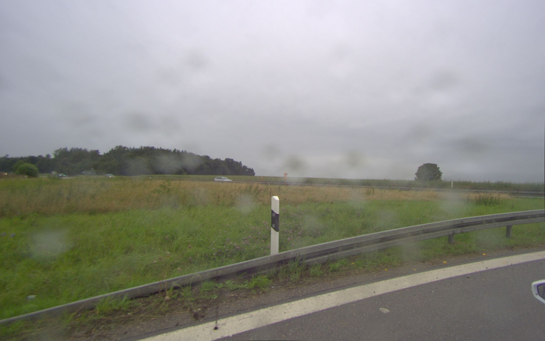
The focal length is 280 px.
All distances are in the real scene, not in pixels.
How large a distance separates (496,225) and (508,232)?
0.80 metres

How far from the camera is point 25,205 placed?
828cm

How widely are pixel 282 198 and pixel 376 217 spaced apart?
208 inches

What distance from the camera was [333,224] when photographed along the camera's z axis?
280 inches

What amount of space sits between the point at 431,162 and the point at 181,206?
79.8 meters

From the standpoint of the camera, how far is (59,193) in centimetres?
1011

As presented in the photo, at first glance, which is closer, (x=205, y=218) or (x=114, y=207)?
(x=205, y=218)

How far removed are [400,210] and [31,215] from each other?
10.6m

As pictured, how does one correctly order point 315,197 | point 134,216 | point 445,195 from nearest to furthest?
point 134,216
point 315,197
point 445,195

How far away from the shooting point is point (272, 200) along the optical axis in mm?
12085

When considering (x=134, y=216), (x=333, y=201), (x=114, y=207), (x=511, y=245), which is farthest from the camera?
(x=333, y=201)

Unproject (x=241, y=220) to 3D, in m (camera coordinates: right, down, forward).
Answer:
(-0.88, 1.26, 7.61)

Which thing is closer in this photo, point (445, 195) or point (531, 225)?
point (531, 225)

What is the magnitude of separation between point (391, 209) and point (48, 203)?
444 inches

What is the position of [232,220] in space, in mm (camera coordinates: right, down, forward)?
(-1108, 1198, 7317)

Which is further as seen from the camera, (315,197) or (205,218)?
(315,197)

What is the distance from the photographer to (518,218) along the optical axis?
22.0 ft

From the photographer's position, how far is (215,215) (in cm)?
864

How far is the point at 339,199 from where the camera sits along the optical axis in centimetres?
1308

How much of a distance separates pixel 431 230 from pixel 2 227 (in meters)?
9.04

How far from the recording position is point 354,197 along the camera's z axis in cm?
1295

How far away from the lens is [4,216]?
7.60m

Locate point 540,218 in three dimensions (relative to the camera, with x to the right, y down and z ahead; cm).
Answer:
(678, 111, 712)
